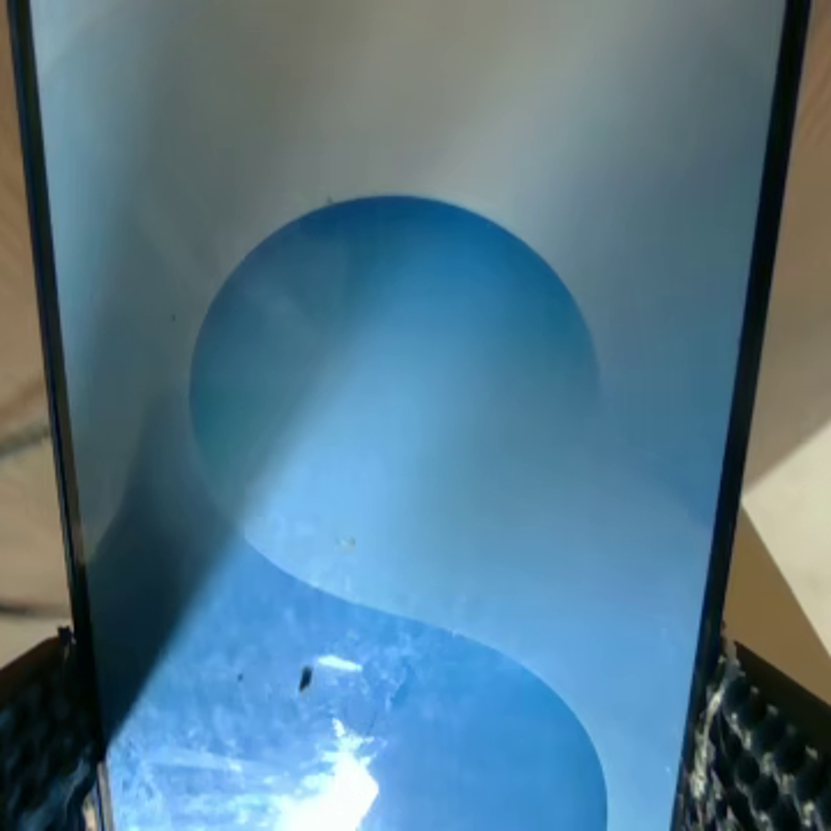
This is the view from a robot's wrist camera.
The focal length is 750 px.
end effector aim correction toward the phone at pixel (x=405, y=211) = Right: 0.2 centimeters / up: 5.8 centimeters.
